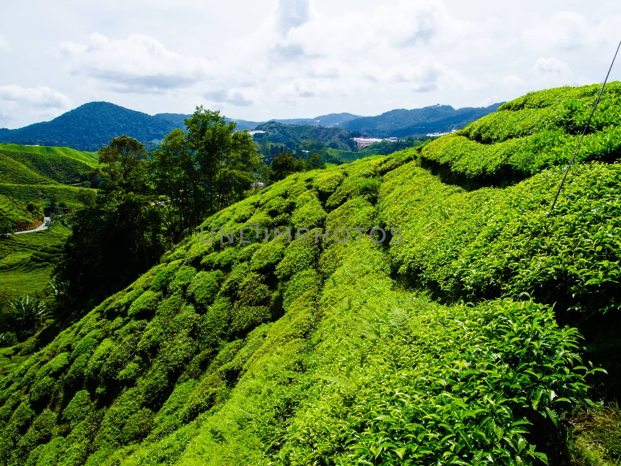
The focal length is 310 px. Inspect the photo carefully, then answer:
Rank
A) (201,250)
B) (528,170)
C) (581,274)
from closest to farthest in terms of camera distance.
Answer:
(581,274) < (528,170) < (201,250)

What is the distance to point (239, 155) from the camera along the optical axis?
31978 mm

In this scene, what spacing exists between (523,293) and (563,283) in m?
0.46

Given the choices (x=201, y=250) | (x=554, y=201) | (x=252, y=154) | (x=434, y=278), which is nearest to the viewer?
(x=554, y=201)

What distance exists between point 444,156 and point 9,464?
19426mm

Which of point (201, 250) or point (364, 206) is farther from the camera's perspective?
point (201, 250)

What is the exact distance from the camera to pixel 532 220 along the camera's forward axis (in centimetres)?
526

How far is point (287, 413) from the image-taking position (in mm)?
5637

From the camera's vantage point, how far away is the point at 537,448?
3.18 meters

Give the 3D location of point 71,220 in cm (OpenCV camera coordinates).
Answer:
(-2101, -110, 2656)

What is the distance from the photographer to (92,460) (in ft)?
29.2

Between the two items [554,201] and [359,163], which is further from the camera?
[359,163]

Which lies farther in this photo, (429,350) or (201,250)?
(201,250)

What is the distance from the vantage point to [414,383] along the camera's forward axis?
3680 mm

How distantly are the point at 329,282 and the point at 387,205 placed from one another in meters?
3.81

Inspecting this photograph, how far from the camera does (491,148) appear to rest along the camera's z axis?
9.70 meters

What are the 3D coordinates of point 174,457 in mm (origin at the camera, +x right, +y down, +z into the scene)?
(-3152, 5186, 7085)

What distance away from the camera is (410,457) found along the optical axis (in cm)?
283

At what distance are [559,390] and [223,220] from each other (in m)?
17.7

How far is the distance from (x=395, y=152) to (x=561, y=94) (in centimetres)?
744

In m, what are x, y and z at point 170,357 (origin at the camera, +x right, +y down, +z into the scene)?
(-4.93, 4.36, 10.76)

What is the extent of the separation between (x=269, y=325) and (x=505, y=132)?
10.2 meters

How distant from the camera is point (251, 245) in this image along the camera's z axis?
14527mm
